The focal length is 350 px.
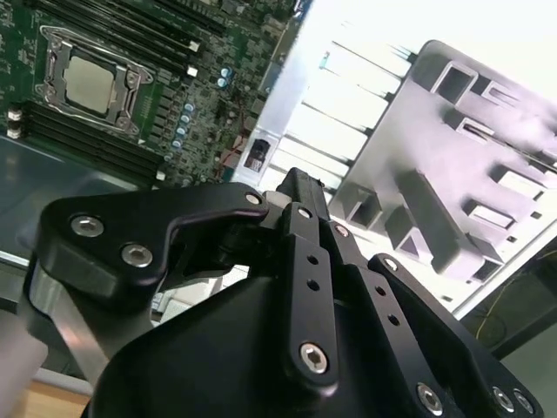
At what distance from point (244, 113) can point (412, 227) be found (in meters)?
0.212

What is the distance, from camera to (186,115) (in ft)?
1.099

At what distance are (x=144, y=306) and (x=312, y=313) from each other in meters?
0.036

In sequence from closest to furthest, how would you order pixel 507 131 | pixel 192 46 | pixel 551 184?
pixel 192 46 < pixel 507 131 < pixel 551 184

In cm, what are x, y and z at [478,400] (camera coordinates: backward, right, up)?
(-8.1, 4.8, -4.6)

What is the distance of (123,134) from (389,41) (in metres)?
0.275

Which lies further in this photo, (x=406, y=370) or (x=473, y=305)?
(x=473, y=305)

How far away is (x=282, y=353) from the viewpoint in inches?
2.50

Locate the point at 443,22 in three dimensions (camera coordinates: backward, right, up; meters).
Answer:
(-0.305, 0.149, 0.165)

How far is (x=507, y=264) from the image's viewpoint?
0.452 m

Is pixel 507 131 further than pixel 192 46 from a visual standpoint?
Yes

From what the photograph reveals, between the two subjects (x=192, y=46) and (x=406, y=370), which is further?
(x=192, y=46)

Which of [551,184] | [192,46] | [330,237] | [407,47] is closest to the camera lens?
[330,237]

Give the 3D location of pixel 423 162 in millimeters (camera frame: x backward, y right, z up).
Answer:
(-370, 157, 47)

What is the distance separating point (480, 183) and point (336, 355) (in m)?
0.381

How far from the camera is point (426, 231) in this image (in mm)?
315

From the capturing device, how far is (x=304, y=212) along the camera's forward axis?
0.421 feet

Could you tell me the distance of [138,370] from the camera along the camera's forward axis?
0.183 feet

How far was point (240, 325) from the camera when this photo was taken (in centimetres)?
7.4

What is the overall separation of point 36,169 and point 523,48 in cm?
47.8

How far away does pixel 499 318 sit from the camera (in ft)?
5.467

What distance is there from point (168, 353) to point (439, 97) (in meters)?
0.352

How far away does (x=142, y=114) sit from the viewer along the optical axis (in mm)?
340
